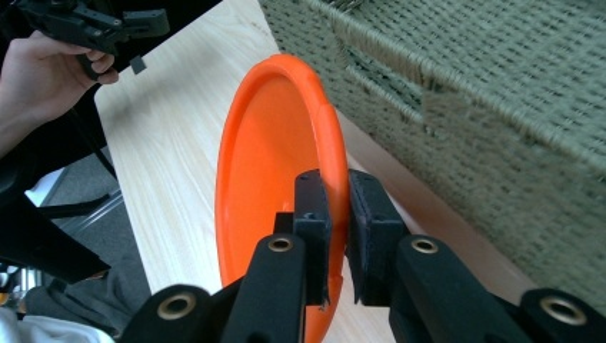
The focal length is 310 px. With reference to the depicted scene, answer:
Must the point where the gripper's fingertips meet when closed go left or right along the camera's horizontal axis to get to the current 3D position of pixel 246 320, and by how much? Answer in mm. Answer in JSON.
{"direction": "left", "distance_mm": 18}

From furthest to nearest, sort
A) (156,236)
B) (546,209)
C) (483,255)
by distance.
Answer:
(156,236), (483,255), (546,209)

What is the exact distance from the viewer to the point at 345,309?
227 millimetres

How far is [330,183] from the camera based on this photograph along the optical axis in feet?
0.31

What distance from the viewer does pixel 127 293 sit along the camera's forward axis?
0.40 meters

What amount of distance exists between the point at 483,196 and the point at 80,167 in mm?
1946

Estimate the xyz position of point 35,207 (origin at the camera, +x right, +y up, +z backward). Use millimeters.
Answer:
(-406, -54, -468)

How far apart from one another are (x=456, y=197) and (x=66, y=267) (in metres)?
0.61

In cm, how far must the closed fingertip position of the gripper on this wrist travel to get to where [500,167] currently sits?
10.4

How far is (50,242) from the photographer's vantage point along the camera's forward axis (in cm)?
49.3

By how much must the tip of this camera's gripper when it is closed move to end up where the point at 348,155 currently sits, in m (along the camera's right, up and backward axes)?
(0.035, 0.025, -0.181)

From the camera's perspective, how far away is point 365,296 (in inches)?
3.10

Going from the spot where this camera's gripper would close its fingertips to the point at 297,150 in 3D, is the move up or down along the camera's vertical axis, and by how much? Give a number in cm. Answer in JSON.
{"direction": "up", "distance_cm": 2.1}

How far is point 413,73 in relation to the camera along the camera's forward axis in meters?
0.17

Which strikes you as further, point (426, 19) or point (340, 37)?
point (426, 19)

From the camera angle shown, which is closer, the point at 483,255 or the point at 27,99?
the point at 483,255

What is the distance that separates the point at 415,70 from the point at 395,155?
0.11m

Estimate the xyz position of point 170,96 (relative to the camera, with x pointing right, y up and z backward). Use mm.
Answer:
(-184, 107, -435)

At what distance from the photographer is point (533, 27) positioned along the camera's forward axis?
0.29 meters

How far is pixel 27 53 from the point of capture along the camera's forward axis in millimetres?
319

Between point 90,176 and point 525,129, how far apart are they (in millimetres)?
1863

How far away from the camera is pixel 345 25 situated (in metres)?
0.20

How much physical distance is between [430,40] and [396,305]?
32.5cm

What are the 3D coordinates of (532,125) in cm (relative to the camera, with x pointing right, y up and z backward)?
(9.5, 2.0, -12.7)

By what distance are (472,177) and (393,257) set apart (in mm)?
137

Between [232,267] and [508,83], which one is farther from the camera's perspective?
[508,83]

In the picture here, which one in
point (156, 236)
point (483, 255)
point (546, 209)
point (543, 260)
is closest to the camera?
point (546, 209)
